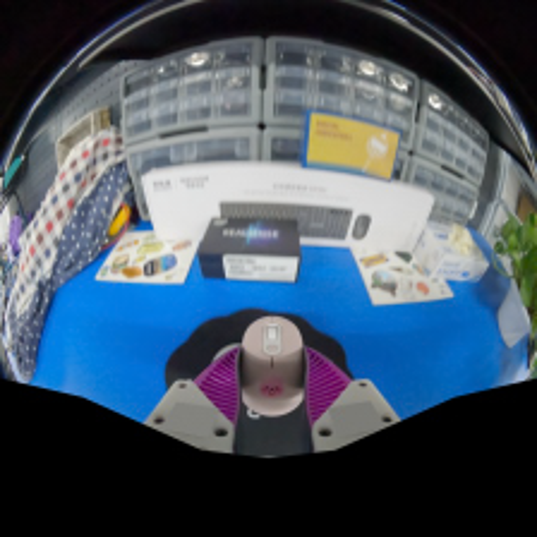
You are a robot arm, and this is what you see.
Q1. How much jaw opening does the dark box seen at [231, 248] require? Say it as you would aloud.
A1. four inches

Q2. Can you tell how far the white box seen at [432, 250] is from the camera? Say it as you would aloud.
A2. twelve inches

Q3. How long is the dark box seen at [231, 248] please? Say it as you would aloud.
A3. six inches

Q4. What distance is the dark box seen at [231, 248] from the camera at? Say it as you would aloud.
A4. twelve inches

